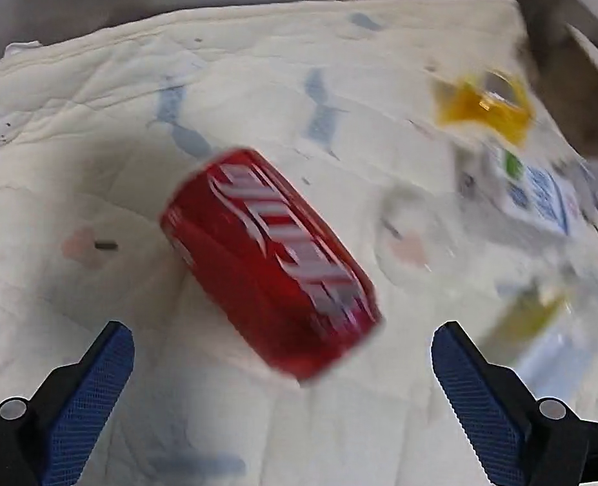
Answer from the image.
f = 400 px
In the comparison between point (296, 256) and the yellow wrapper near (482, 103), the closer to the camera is point (296, 256).
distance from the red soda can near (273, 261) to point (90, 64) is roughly 6.1 inches
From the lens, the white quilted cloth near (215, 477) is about 6.9 inches away.
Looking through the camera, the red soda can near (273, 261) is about 6.5 inches away.
